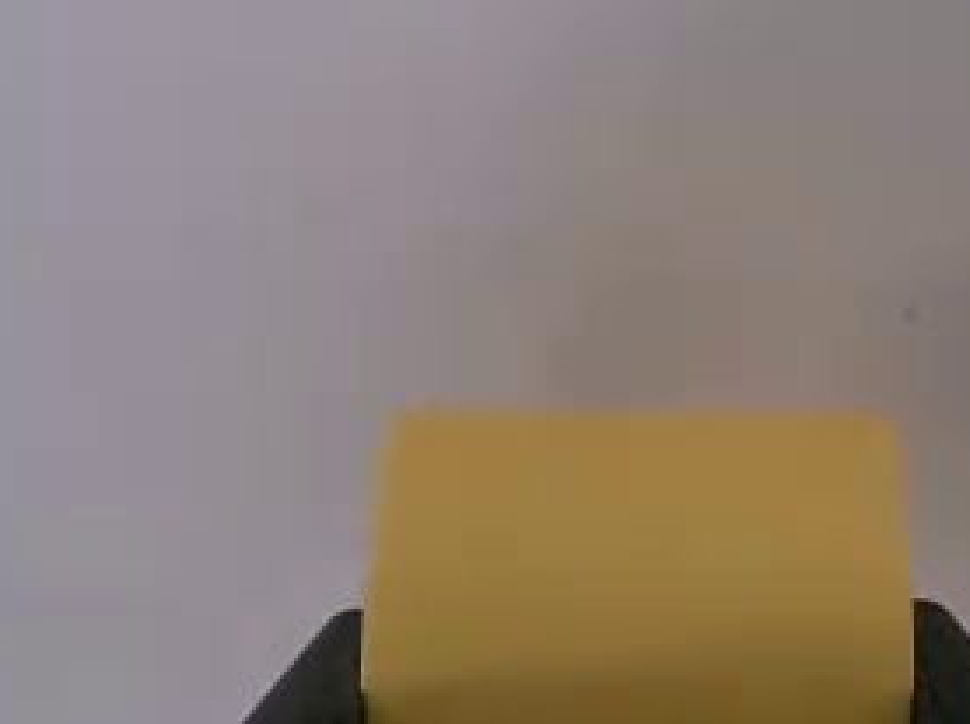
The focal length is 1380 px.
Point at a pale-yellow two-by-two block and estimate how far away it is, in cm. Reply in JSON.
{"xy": [642, 613], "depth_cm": 8.0}
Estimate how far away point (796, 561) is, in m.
0.08
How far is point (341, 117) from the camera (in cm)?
12.0
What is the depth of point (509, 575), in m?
0.08
